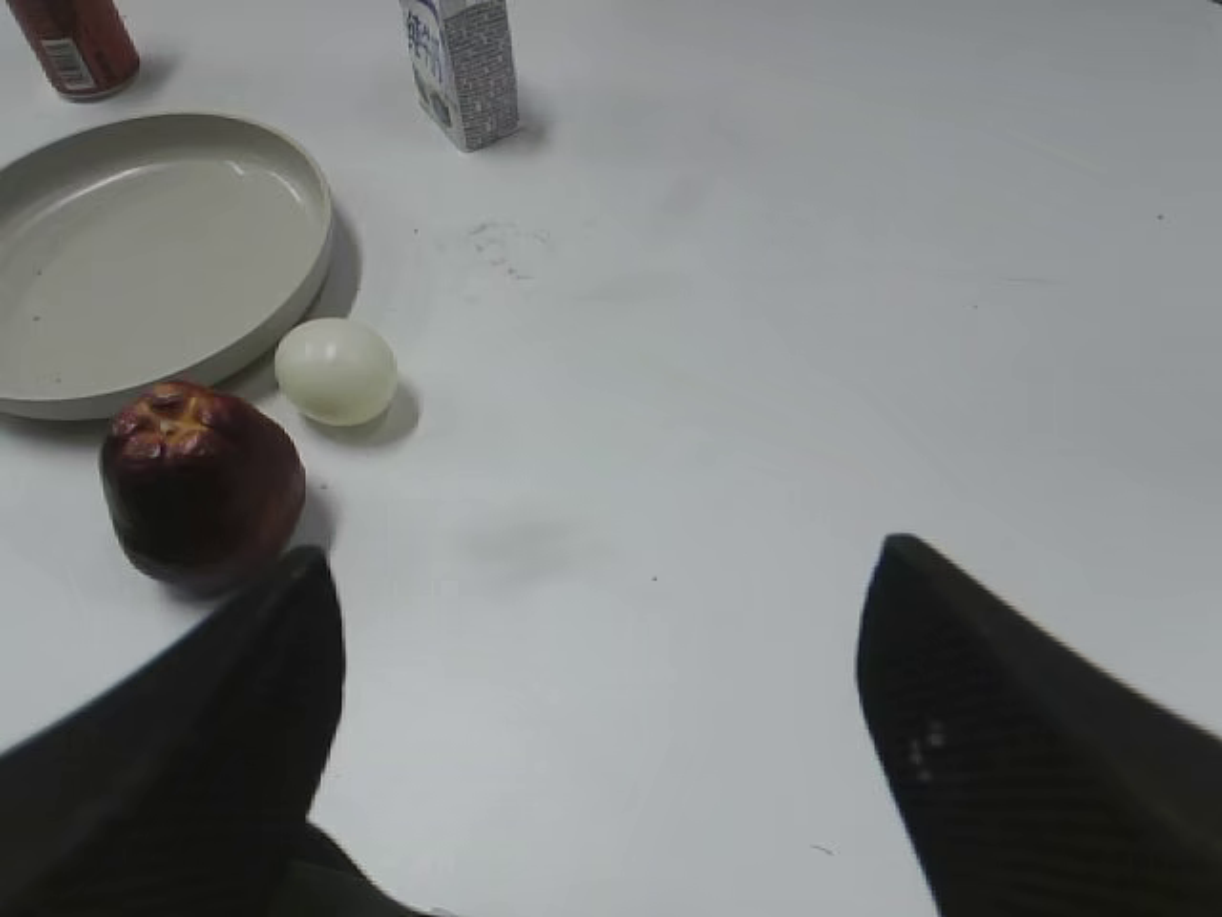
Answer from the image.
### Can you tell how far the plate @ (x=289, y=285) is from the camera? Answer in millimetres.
About 450 mm.

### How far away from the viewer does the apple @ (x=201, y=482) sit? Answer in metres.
About 0.311 m.

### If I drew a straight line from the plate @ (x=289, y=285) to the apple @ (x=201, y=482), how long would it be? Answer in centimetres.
About 16.5 cm.

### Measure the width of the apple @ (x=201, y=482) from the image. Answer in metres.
About 0.070 m.

